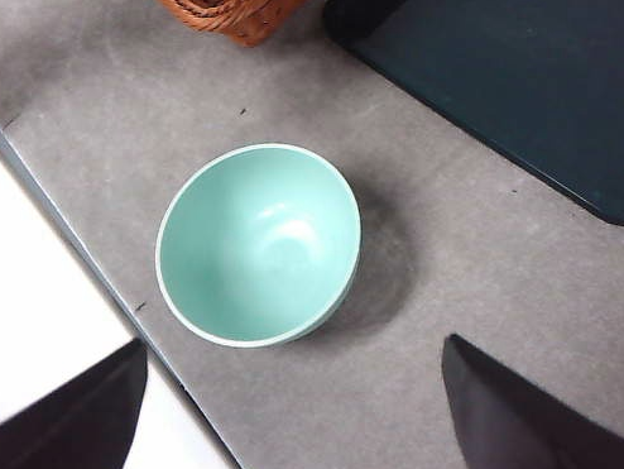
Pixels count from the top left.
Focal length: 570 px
<question>nearer the camera? the surface at (x=24, y=73) or the surface at (x=325, y=118)</question>
<answer>The surface at (x=325, y=118) sits closer.</answer>
<question>Tell me whether the surface at (x=53, y=33) is closer to the camera than the surface at (x=48, y=282). (yes/no)</question>
<answer>no</answer>
<question>Is distance camera to the surface at (x=312, y=426) smaller than 10 centimeters? (yes/no)</question>
<answer>no</answer>
<question>Checking: how far is the surface at (x=523, y=22) from my camera right now in centimetres?</question>
<answer>It's roughly 38.4 centimeters from the lens.</answer>
<question>I'd like the distance from the camera to the surface at (x=222, y=364). Measure in centimetres.</question>
<answer>About 35.2 centimeters.</answer>
<question>Please estimate how far the surface at (x=53, y=33) lies from the surface at (x=325, y=118). Measure in centimetres.</question>
<answer>~28.1 centimeters</answer>
